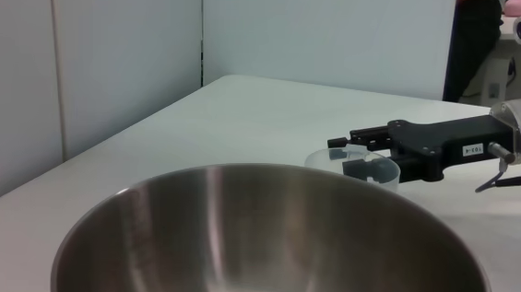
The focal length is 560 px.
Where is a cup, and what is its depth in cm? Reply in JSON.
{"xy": [353, 164], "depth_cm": 46.5}
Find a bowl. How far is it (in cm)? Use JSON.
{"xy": [273, 246], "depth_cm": 38.1}
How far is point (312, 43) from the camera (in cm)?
89.5
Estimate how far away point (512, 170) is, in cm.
59.7
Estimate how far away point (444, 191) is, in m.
0.553
